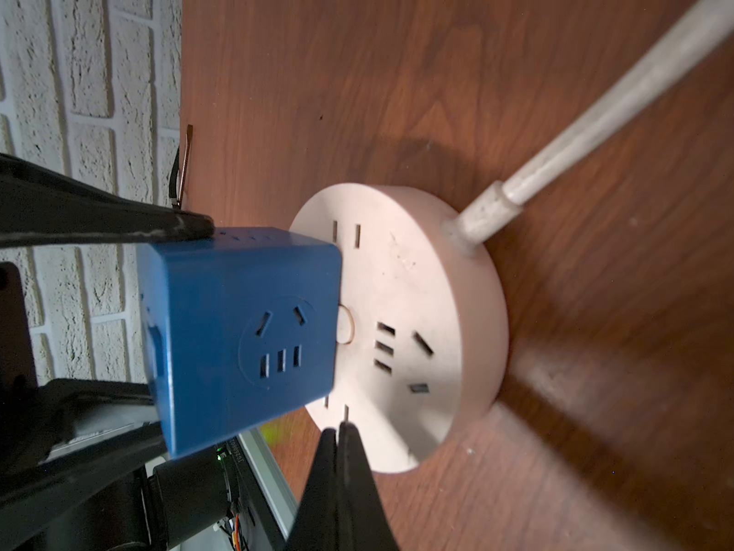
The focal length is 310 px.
> What distance separates the spot at 157,78 from the camera?
a: 19.1 inches b: 12.0 inches
a: 19.1 inches
> What distance separates the spot at 106,55 from the camera?
a: 17.2 inches b: 7.6 inches c: 5.1 inches d: 11.4 inches
a: 17.2 inches
> What distance separates the spot at 436,300 from the camera?
a: 2.5 inches b: 5.4 inches c: 3.7 inches
c: 3.7 inches
> What distance separates the spot at 172,511 from the camera?
a: 1.9 inches b: 3.1 inches
b: 3.1 inches
